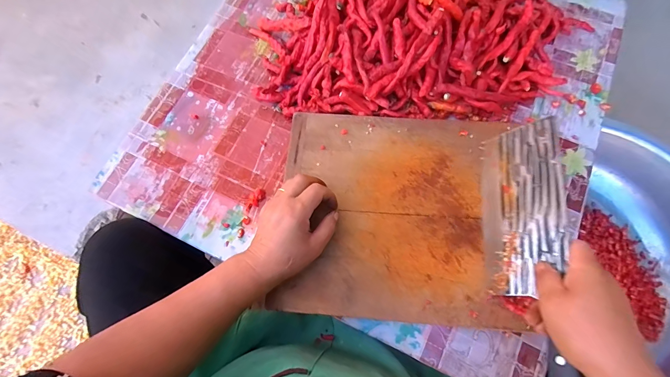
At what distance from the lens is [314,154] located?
434 millimetres

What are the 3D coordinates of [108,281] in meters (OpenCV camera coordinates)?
(-0.290, 0.118, 0.414)

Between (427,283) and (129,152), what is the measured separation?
45.6cm

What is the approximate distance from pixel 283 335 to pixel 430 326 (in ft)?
0.669

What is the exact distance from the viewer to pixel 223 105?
0.499 m

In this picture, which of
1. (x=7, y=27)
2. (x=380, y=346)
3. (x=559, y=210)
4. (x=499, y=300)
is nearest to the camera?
(x=559, y=210)

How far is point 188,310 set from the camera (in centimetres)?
31.0

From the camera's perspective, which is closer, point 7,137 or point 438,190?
point 438,190

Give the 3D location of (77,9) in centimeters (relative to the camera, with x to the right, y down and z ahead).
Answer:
(-54.9, -38.2, 69.1)

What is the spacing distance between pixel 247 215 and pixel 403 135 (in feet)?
0.776

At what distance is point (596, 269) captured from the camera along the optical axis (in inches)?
10.66

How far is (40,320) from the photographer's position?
2.821ft

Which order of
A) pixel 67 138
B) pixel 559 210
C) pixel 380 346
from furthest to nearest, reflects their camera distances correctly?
pixel 67 138
pixel 380 346
pixel 559 210

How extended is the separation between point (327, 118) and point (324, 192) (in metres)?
0.138

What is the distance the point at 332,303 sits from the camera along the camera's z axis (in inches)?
14.61

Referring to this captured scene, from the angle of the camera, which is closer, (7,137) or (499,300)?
(499,300)

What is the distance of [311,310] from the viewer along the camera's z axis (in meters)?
0.371

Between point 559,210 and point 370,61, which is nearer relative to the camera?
point 559,210

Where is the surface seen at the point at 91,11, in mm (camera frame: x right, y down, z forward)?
(-513, -374, 684)

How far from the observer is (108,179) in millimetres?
471

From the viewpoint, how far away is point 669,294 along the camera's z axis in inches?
29.31

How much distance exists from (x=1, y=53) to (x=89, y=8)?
234 mm

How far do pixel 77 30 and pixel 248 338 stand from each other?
732 mm
